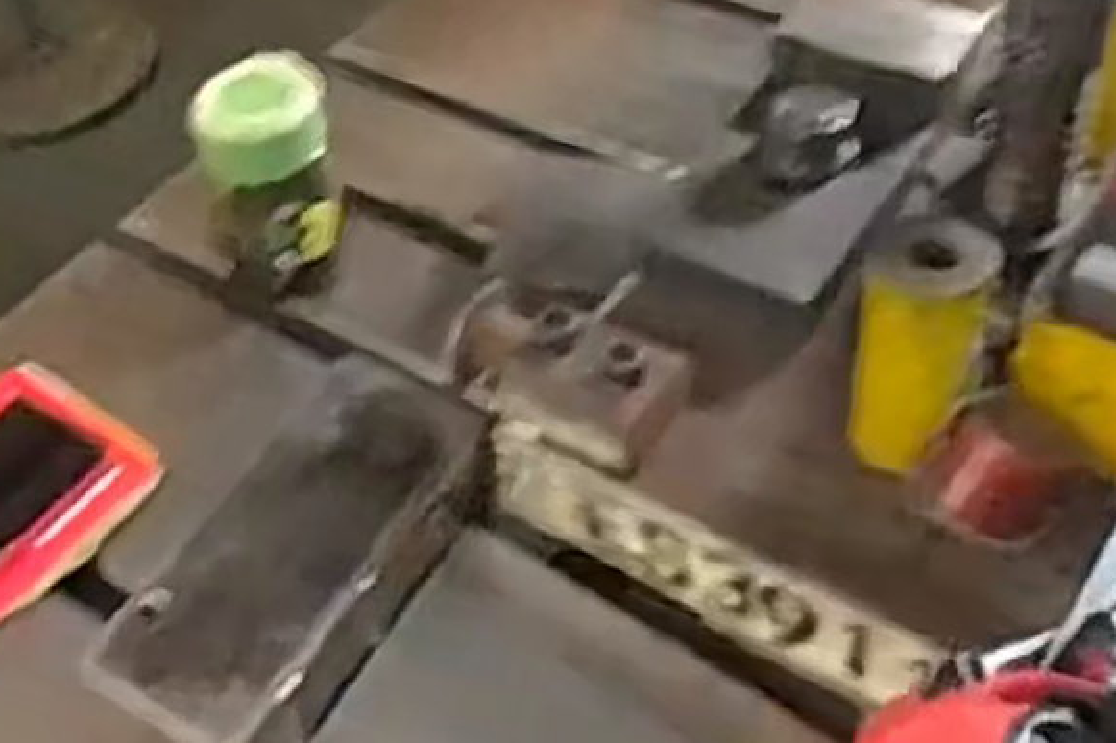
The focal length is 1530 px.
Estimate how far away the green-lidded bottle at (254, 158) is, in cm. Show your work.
Edges: (243, 57), (303, 282)
Actual size ≈ 12.7 cm
Apparent size = √((303 - 243)² + (282 - 57)²) = 233 px
Distance from the camera = focal length · actual size / apparent size = 1530 · 12.7 / 233 = 83.4 cm
